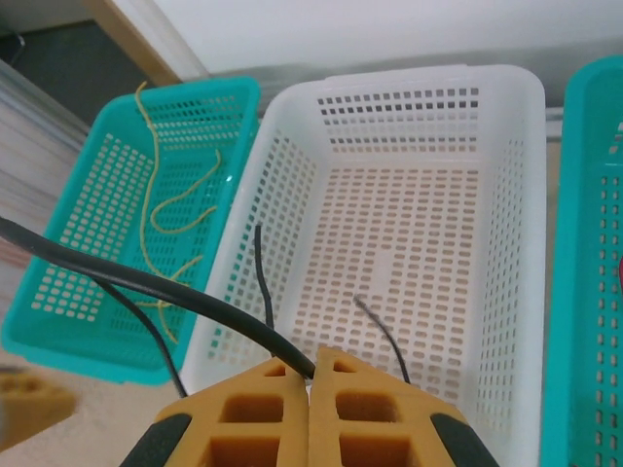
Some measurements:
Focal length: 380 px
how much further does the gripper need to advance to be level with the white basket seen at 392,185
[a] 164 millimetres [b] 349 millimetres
b
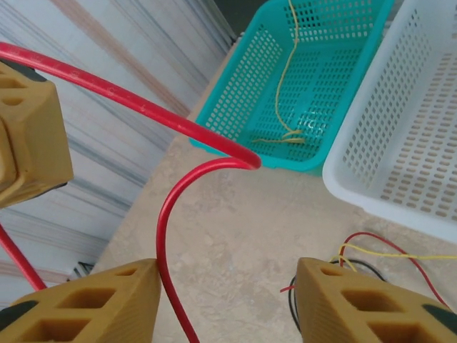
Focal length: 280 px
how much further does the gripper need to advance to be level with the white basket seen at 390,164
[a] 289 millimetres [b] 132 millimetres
a
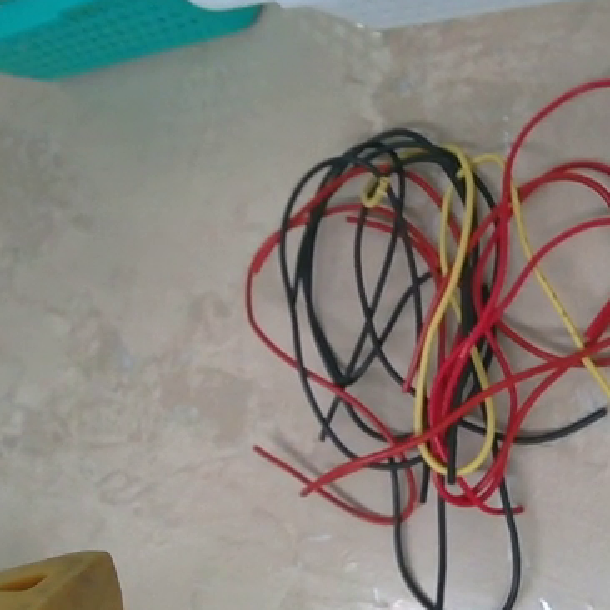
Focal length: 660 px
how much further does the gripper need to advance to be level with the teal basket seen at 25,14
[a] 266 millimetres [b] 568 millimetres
a
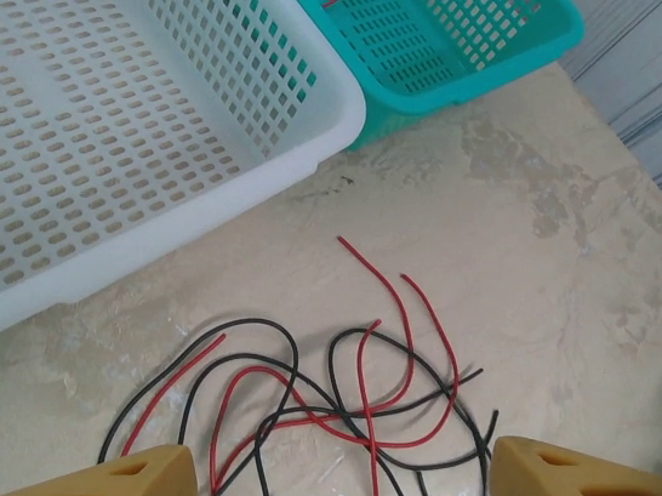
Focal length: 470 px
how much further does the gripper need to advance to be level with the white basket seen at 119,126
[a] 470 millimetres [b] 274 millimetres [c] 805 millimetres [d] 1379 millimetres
b
